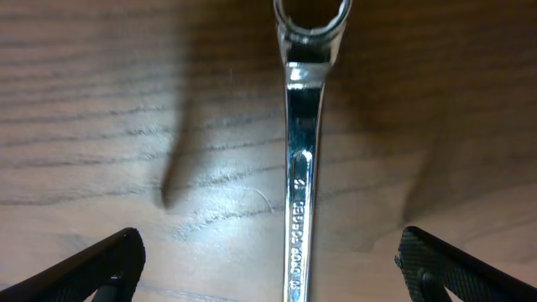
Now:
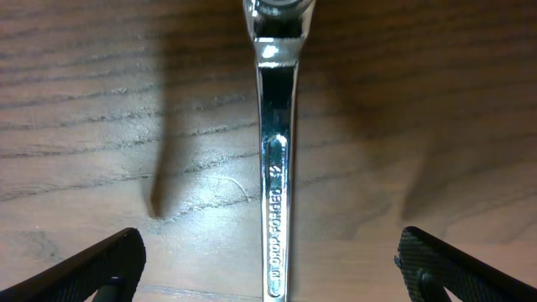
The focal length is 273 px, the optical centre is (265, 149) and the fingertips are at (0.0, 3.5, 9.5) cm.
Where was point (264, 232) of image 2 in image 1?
[287, 241]
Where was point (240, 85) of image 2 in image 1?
[268, 103]
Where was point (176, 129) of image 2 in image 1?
[206, 143]
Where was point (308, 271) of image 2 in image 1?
[326, 281]
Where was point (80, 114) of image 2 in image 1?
[121, 127]
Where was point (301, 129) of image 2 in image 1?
[324, 145]
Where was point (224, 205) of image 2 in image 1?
[248, 215]
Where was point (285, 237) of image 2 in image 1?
[307, 248]
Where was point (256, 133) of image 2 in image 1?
[282, 148]
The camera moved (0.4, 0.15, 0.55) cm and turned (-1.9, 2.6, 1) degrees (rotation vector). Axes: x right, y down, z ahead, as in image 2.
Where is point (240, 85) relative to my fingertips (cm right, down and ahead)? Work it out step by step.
Match in image 1: (268, 103)
Lens distortion: small
With the camera's turn undone = (268, 103) rotated by (1.9, -2.6, -1) degrees = (255, 94)
Disparity in x = 255 − 240 = 15 px
Pixels from centre = 255 − 265 = -10 px
Depth = (focal length × move right − pixels from centre × move ahead) ÷ disparity = (273 × 0.4 − (-10) × 0.55) ÷ 15 = (109.2 − (-5.5)) ÷ 15 = 114.7 ÷ 15 = 7.6 cm
Right of the camera = (x − centre x) × depth ÷ focal length = (240 − 265) × 7.6 ÷ 273 = -0.7 cm
Down from the camera = (y − centre y) × depth ÷ focal length = (85 − 149) × 7.6 ÷ 273 = -1.8 cm
Offset = (right, down, depth) − fingertips = (-0.7, -1.8, 7.6) − (0.0, 3.5, 9.5) = (-0.7, -5.3, -1.9) cm
Between the fingers? no
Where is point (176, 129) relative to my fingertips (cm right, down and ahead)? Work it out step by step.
Match in image 1: (206, 143)
Lens distortion: small
With the camera's turn undone = (206, 143) rotated by (1.9, -2.6, -1) degrees = (193, 135)
Disparity in x = 193 − 176 = 17 px
Pixels from centre = 193 − 265 = -72 px
Depth = (focal length × move right − pixels from centre × move ahead) ÷ disparity = (273 × 0.4 − (-72) × 0.55) ÷ 17 = (109.2 − (-39.6)) ÷ 17 = 148.8 ÷ 17 = 8.8 cm
Right of the camera = (x − centre x) × depth ÷ focal length = (176 − 265) × 8.8 ÷ 273 = -2.9 cm
Down from the camera = (y − centre y) × depth ÷ focal length = (129 − 149) × 8.8 ÷ 273 = -0.6 cm
Offset = (right, down, depth) − fingertips = (-2.9, -0.6, 8.8) − (0.0, 3.5, 9.5) = (-2.9, -4.1, -0.7) cm
Between the fingers? no
